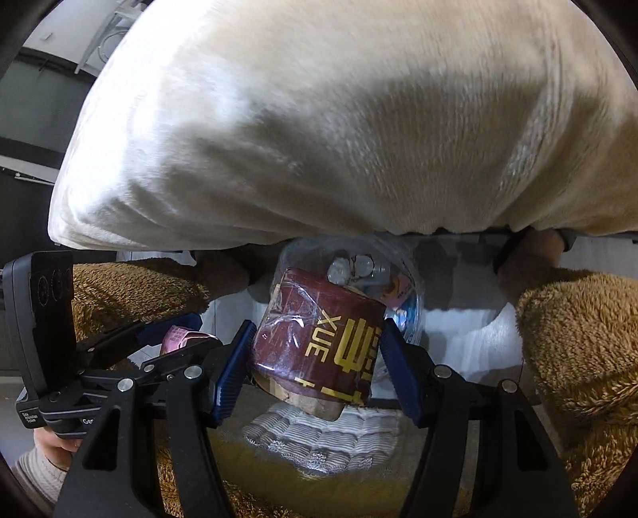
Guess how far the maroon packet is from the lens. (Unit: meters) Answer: 0.099 meters.
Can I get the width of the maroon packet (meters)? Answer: 0.054 meters.
